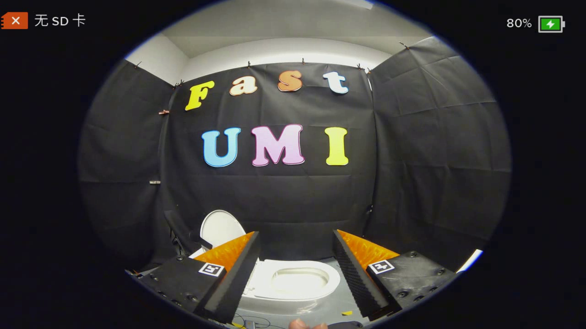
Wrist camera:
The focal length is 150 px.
deeper object, the black cloth wall located at x=274, y=205 vs point x=421, y=157: The black cloth wall located at x=274, y=205
viewer distance to point x=265, y=64: 39.9 in
lens-to-point x=281, y=103 distance: 40.2 in
point x=318, y=228 depth estimate: 40.6 in
